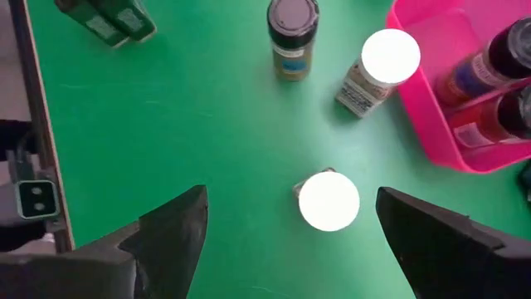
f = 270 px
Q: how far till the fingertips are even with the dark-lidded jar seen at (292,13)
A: 15.4cm.
